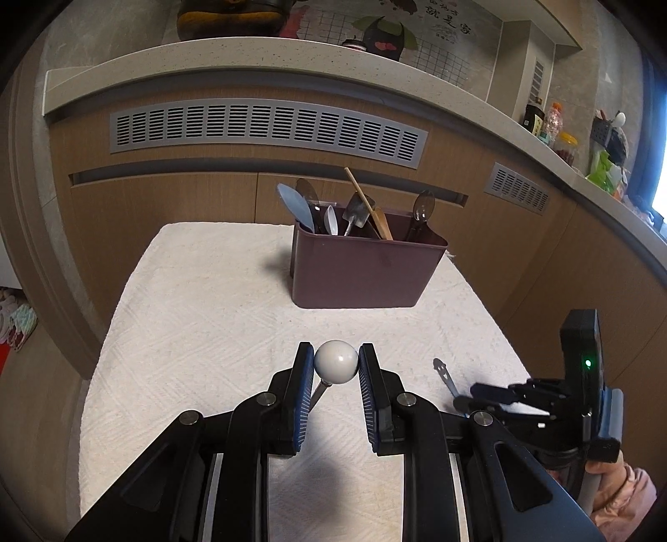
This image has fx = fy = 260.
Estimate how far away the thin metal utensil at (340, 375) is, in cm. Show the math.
Physical size ≈ 1.7 cm
Edge pixels: (317, 374), (354, 377)
Size in pixels = sqrt((354 - 317)^2 + (377 - 374)^2) = 37 px
Depth = focal length * physical size / size in pixels = 260 * 1.7 / 37 = 11.9 cm
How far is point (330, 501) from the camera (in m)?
0.15
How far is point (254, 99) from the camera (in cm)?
31.4
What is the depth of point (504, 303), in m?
0.80
